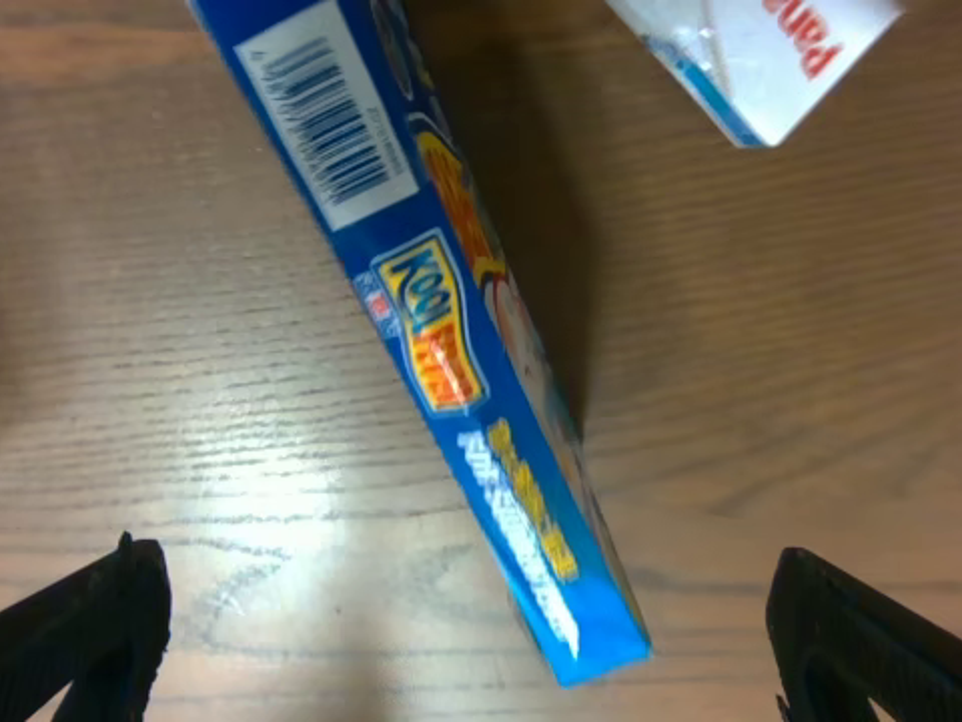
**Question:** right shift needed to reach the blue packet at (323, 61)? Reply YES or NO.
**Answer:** NO.

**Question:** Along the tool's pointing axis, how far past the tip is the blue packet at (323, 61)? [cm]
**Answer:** 5

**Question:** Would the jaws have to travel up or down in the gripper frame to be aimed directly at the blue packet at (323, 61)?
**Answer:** up

